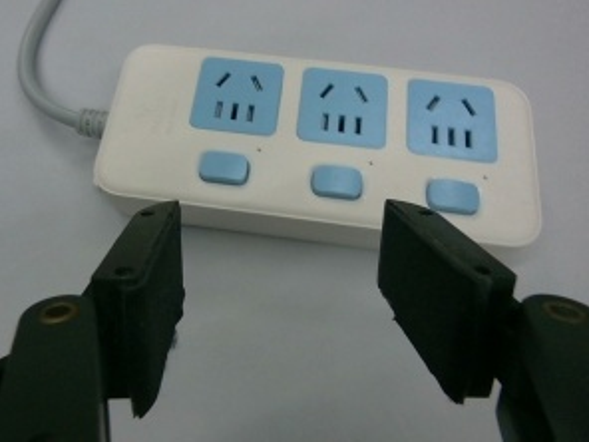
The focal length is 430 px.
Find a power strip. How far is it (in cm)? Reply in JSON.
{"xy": [279, 140], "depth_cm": 16.6}
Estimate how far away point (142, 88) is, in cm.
17.7
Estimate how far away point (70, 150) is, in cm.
20.1
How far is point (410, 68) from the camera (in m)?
0.213
